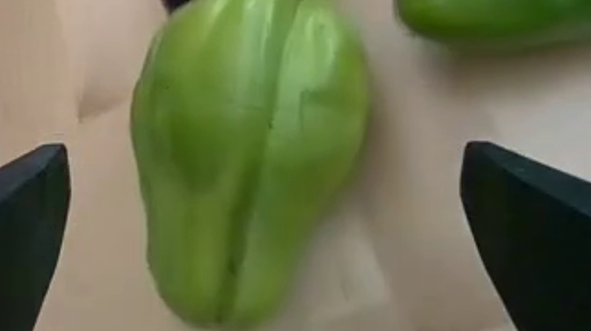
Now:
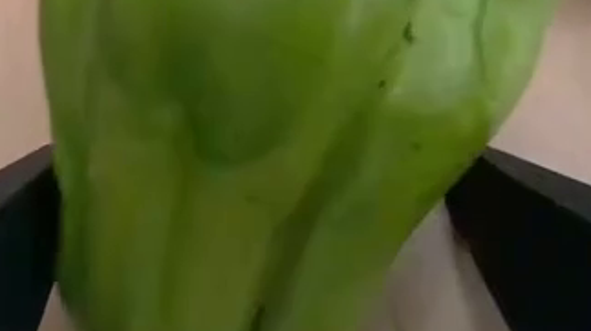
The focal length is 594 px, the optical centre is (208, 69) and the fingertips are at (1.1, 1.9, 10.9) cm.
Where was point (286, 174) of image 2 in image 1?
[222, 189]
